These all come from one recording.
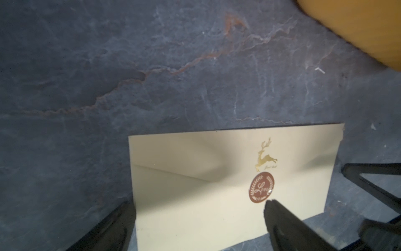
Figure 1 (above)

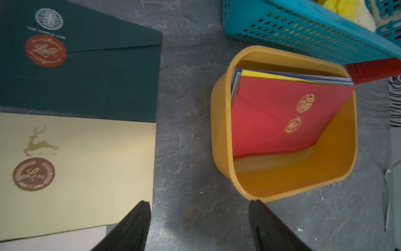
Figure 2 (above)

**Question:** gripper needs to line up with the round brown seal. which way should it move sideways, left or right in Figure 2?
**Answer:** Left

